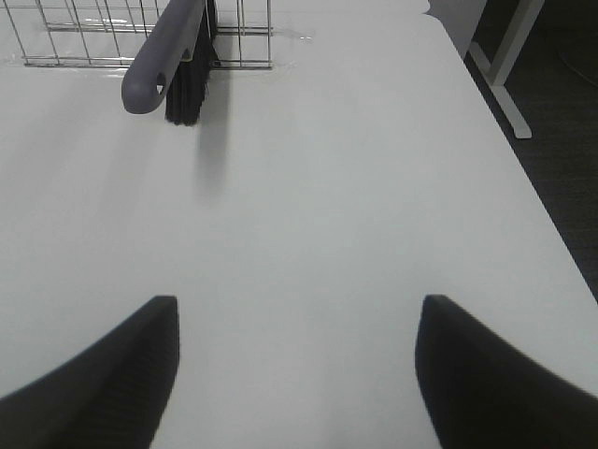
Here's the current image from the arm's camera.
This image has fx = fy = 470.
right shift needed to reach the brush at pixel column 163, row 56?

No

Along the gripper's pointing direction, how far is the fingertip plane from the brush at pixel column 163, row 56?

Approximately 24.8 centimetres

